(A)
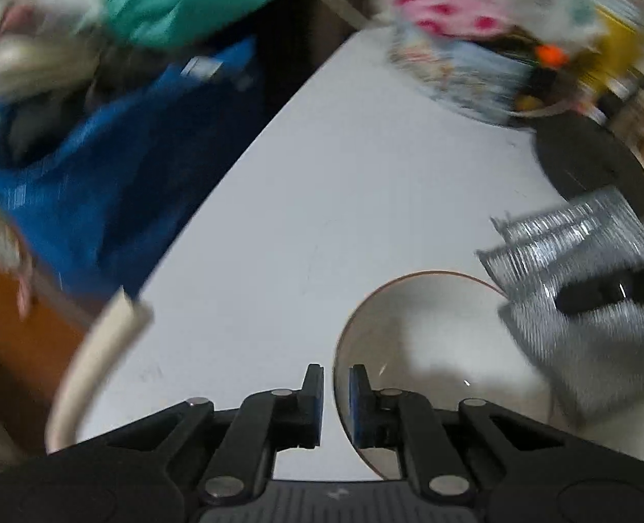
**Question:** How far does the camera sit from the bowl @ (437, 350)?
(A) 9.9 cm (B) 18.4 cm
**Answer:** B

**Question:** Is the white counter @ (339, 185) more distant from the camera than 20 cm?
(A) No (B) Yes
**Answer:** B

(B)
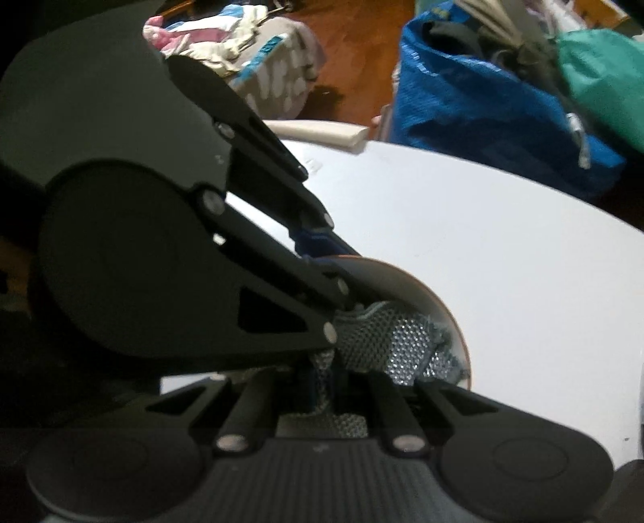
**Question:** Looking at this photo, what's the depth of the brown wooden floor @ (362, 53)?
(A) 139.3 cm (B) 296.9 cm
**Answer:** A

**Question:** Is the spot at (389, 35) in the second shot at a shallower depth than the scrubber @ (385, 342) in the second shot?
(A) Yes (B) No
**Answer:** B

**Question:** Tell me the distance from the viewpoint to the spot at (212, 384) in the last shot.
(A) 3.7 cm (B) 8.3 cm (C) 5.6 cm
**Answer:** B

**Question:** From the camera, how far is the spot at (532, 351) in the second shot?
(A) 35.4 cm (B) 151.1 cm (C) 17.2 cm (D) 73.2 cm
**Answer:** C

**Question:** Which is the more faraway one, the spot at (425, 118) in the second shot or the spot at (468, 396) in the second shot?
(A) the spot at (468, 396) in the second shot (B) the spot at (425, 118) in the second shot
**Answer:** B

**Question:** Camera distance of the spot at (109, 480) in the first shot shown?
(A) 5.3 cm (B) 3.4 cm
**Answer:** A

